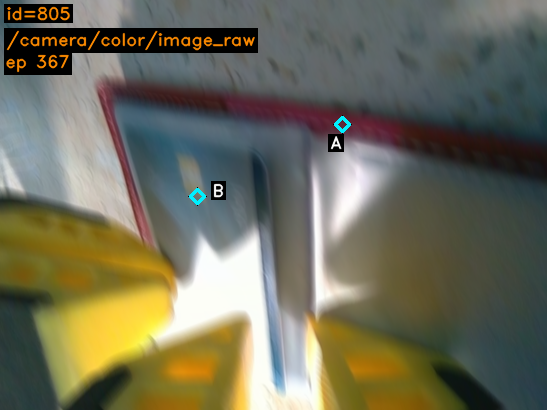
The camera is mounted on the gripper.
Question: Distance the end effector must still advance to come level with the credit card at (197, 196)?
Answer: 18 millimeters

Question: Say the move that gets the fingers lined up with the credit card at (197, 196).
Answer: left 23 millimeters, up 33 millimeters

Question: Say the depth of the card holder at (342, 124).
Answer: 63 millimeters

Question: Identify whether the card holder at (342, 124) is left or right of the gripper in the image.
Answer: right

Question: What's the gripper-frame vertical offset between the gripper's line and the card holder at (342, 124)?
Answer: up 59 millimeters

